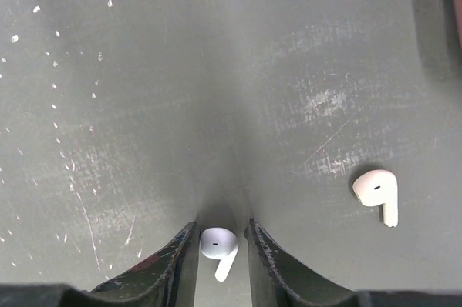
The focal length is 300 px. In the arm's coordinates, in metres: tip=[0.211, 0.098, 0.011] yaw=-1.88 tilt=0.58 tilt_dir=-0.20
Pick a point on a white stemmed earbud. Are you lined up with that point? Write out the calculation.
White stemmed earbud: pixel (219, 247)
Spot straight below the gripper: (223, 228)
Offset right in the image ≈ -0.002 m
Offset up in the image ≈ -0.008 m
Image right, in the arm's axes = (cos(yaw), sin(yaw)) = (cos(-1.88), sin(-1.88)) = (-0.304, -0.953)
Image up, in the arm's axes = (-sin(yaw), cos(yaw)) = (0.953, -0.304)
Move = offset right × image right + offset up × image up = -0.002 × (-0.304, -0.953) + (-0.008) × (0.953, -0.304) = (-0.007, 0.004) m
Goal = tip + move = (0.211, 0.098) + (-0.007, 0.004) = (0.204, 0.102) m
Length of the move = √((-0.007)² + 0.004²) = 0.008 m
Lined up (within 0.02 m)? 0.008 < 0.02, so yes
